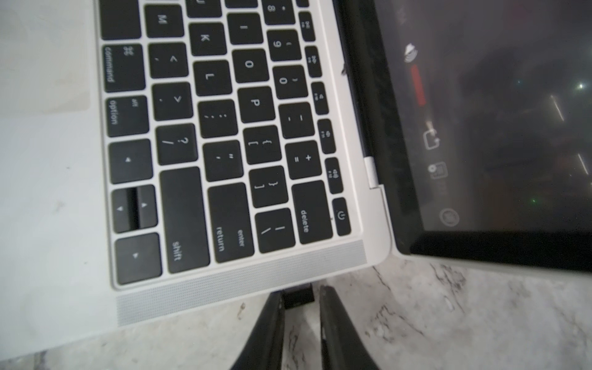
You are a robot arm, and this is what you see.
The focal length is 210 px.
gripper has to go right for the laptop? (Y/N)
N
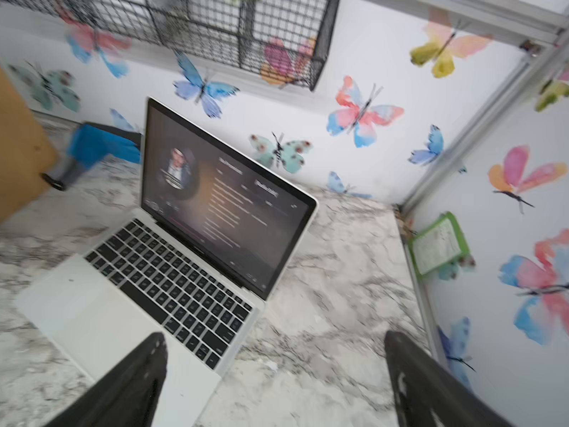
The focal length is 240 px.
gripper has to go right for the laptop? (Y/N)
N
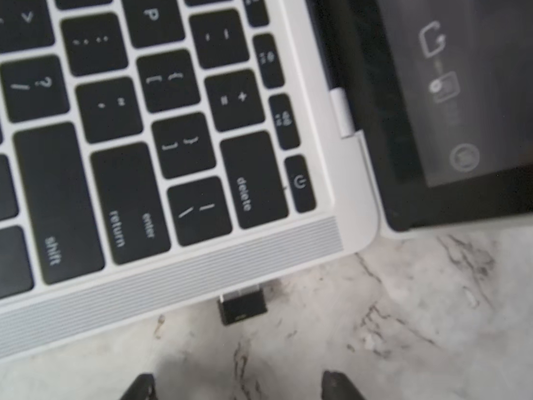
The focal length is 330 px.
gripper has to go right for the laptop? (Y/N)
N
